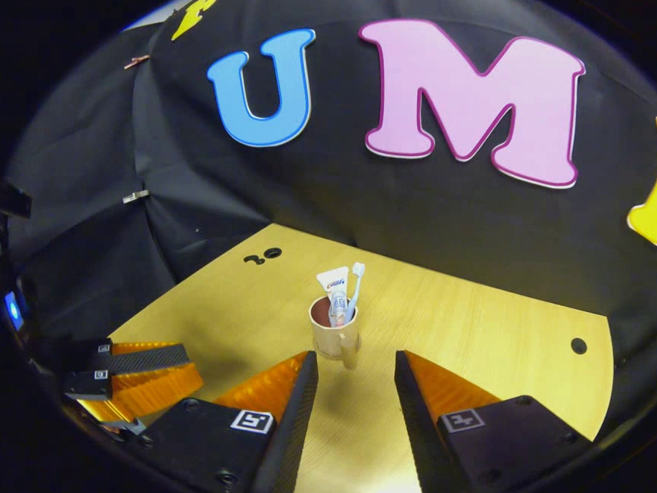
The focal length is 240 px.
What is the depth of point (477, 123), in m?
0.287
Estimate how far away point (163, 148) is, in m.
0.586
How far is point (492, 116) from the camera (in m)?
0.266
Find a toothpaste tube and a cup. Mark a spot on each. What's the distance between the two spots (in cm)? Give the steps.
Toothpaste tube: at (331, 278), depth ≈ 36.3 cm
Cup: at (337, 340), depth ≈ 36.8 cm
Offset in the image plane ≈ 11.8 cm
Depth offset = 36.8 − 36.3 = 0.5 cm
Straight-line distance = √(offset in the image plane² + depth offset²) = √(11.8² + 0.5²) = 11.8 cm
